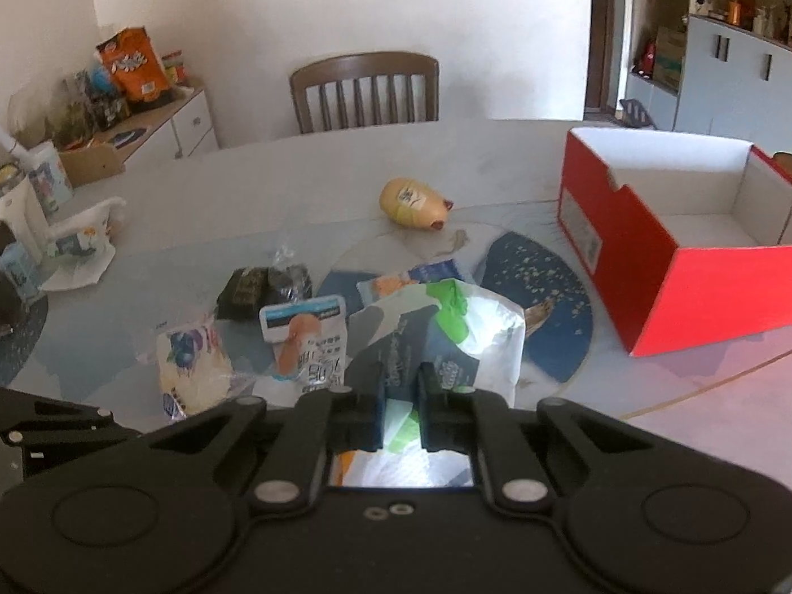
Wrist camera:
- If a flash went off at the camera, which object would its light reach first, the white tissue pack or the yellow toy?
- The white tissue pack
- Would `dist(the white tissue pack) < dist(the yellow toy)` evaluate to true, with dist measured from the camera?
- Yes
- If detections are sorted by top-left-origin y in descending order, which comes first, the white tissue pack or the yellow toy?
- The white tissue pack
